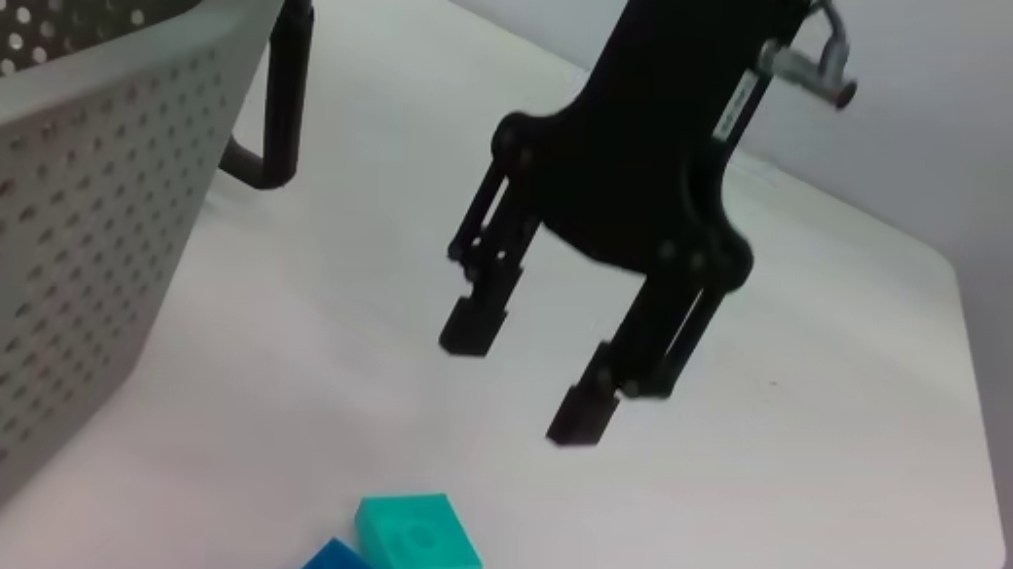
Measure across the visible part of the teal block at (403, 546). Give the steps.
True span ≈ 3.4 cm
Opposite edges: (362, 548), (471, 543)
Span in pixels = √((471 - 362)² + (548 - 543)²) = 109 px
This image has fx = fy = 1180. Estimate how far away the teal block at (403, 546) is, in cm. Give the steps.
Depth = focal length · true span / span in pixels = 1180 · 3.4 / 109 = 36.8 cm
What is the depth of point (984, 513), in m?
0.562
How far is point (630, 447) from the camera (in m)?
0.490
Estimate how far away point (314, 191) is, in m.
0.571
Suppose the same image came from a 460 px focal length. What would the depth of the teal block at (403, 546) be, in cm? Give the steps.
Depth = focal length · true span / span in pixels = 460 · 3.4 / 109 = 14.3 cm
